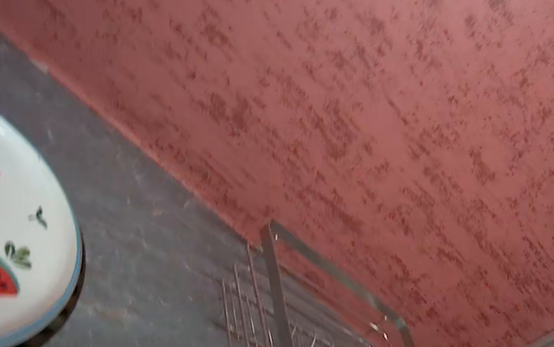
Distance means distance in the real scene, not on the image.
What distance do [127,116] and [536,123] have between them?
0.56 m

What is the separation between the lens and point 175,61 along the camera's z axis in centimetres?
56.1

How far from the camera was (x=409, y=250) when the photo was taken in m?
0.73

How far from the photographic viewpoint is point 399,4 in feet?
1.78

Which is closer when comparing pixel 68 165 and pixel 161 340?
pixel 161 340

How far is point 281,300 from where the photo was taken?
387mm

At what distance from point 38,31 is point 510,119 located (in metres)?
0.62

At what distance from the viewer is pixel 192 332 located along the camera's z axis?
0.44 m

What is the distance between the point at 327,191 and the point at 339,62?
7.16 inches

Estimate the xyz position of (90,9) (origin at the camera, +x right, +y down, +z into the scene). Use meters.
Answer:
(-0.218, -0.176, 0.528)

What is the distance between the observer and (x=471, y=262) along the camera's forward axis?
29.63 inches

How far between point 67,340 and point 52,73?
353 mm

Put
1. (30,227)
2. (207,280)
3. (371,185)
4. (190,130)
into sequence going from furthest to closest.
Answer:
1. (371,185)
2. (190,130)
3. (207,280)
4. (30,227)

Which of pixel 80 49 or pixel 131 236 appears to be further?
pixel 80 49

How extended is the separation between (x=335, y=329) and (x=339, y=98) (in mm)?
356

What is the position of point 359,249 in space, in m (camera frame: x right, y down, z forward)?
(0.137, 0.120, 0.724)

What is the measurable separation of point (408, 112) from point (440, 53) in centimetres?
7.8

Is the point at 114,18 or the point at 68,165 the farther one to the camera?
the point at 114,18

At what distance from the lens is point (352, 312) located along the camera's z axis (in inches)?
30.47

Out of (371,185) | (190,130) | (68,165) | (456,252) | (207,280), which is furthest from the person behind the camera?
(456,252)

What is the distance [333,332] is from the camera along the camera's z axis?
700 millimetres

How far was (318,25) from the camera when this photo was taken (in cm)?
54.9

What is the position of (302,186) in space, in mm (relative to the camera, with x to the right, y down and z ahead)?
(37, 21, 657)
